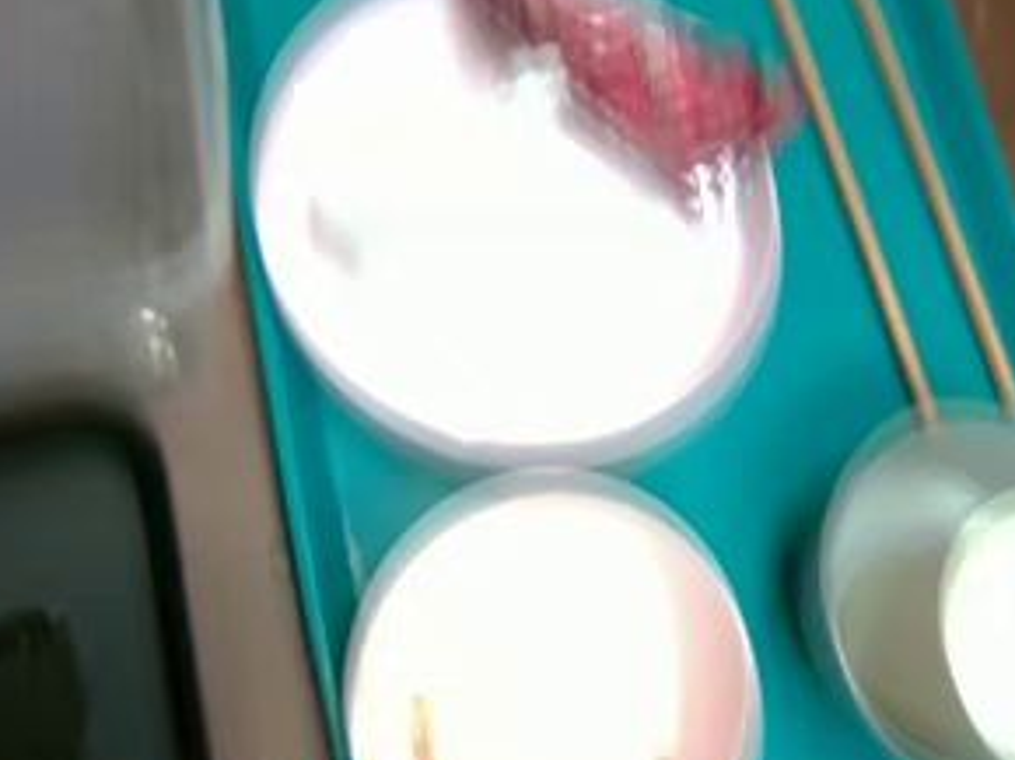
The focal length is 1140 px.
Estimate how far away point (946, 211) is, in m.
0.471
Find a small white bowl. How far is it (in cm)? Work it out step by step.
Location: (547, 681)
Endpoints: (344, 681), (757, 681)
Span in the image = 757 - 344 = 413 px
Real span ~ 12.2 cm
Distance = focal length * real span / span in the image = 1140 * 12.2 / 413 = 33.7 cm
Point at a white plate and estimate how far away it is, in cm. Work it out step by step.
Location: (526, 306)
Endpoints: (267, 92), (723, 393)
Span in the image = sqrt((723 - 267)**2 + (393 - 92)**2) = 546 px
Real span ~ 18.6 cm
Distance = focal length * real span / span in the image = 1140 * 18.6 / 546 = 38.8 cm
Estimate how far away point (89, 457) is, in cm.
34.3
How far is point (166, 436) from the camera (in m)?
0.353
